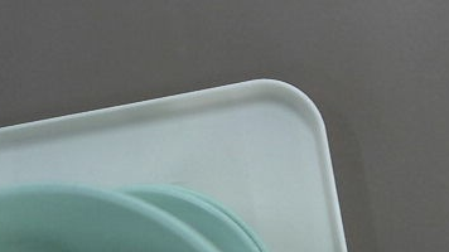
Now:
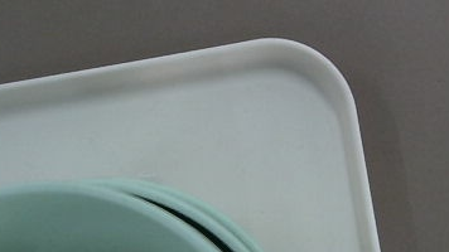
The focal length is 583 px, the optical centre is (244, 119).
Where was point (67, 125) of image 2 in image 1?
[117, 144]
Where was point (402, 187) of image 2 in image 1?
[363, 189]
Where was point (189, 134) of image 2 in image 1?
[206, 150]
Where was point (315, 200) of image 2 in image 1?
[298, 199]
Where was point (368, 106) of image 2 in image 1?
[338, 129]
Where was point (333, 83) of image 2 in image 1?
[310, 112]
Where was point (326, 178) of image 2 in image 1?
[306, 182]
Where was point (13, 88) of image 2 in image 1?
[77, 117]
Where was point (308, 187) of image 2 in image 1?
[293, 189]
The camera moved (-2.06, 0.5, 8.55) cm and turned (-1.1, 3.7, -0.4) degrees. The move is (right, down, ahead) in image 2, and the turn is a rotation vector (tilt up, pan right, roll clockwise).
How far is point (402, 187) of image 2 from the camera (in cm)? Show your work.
Same point in image 1: (363, 189)
Lens distortion: small
Without the rotation = (363, 189) rotated by (1.1, -3.7, 0.4) degrees = (324, 178)
Shift in x = 324 - 402 = -78 px
Pixels from centre = 324 - 244 = 80 px
Depth = (focal length * move right - pixels from centre * move ahead) / shift = (583 * (-2.06) - 80 * 8.55) / (-78) = (-1200.98 - 684) / (-78) = -1884.98 / (-78) = 24.2 cm
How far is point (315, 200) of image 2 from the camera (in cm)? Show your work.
Same point in image 1: (298, 199)
Lens distortion: small
Without the rotation = (298, 199) rotated by (1.1, -3.7, 0.4) degrees = (260, 188)
Shift in x = 260 - 315 = -55 px
Pixels from centre = 260 - 244 = 16 px
Depth = (focal length * move right - pixels from centre * move ahead) / shift = (583 * (-2.06) - 16 * 8.55) / (-55) = (-1200.98 - 136.8) / (-55) = -1337.78 / (-55) = 24.3 cm
